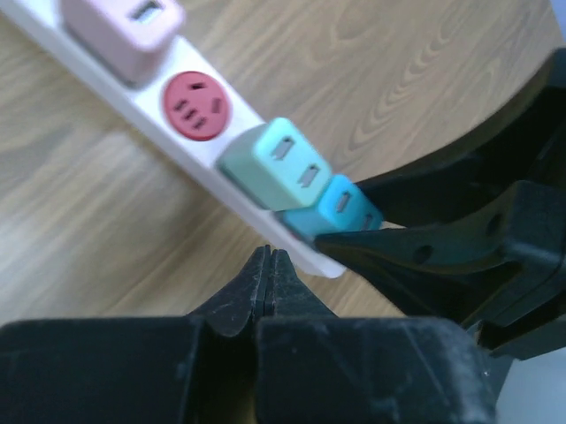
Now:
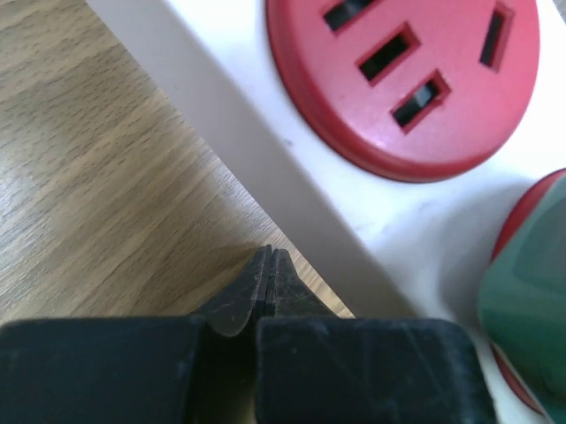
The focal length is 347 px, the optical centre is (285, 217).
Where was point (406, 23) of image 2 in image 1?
out of view
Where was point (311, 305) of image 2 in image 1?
on the gripper
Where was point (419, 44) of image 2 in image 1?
out of view
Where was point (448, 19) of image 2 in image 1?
out of view
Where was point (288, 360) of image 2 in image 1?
on the gripper
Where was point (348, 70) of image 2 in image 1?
out of view
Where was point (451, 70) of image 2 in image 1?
out of view
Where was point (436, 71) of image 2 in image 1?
out of view
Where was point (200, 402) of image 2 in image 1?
on the gripper
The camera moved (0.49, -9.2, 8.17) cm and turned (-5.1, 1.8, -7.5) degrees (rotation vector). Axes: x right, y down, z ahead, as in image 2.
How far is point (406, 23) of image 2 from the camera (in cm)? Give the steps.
Match in image 1: out of view, so can't triangulate
Depth: about 6.0 cm
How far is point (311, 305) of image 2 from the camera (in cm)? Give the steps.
Match in image 1: it moves with the camera, so can't triangulate
Depth: about 8.6 cm
